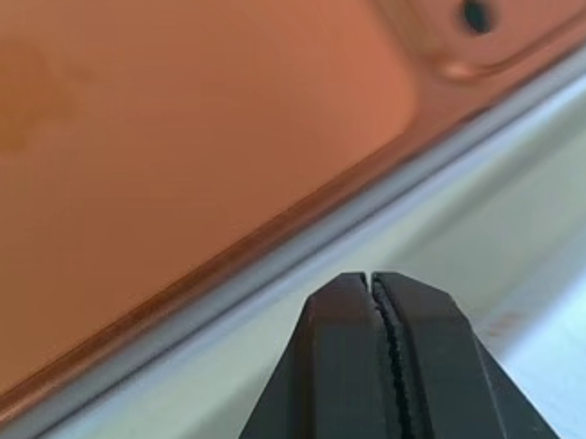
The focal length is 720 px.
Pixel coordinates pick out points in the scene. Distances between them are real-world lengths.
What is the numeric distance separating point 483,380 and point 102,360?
0.074m

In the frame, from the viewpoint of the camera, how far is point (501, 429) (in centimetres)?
6.4

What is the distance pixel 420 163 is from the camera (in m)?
0.144

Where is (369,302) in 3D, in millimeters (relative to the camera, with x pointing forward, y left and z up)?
(82, -9, -10)

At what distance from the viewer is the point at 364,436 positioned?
0.062 m

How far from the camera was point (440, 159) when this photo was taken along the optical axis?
0.478 feet

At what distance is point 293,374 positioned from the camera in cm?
7.2

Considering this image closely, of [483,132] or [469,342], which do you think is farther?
[483,132]

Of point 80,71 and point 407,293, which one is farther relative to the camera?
point 80,71

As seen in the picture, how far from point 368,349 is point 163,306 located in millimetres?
60

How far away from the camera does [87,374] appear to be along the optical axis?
0.394 ft

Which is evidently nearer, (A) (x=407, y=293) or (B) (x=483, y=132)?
(A) (x=407, y=293)

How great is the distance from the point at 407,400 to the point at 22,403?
0.249ft

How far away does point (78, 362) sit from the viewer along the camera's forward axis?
0.392 feet

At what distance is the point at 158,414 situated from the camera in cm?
12.4

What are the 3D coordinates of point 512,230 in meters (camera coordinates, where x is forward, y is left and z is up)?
(0.148, -0.046, -0.002)

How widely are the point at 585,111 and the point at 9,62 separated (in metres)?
0.117

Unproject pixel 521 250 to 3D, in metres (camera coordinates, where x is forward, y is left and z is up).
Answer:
(0.147, -0.048, -0.006)

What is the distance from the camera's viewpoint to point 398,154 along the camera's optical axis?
143mm

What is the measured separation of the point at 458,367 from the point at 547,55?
10.7 centimetres
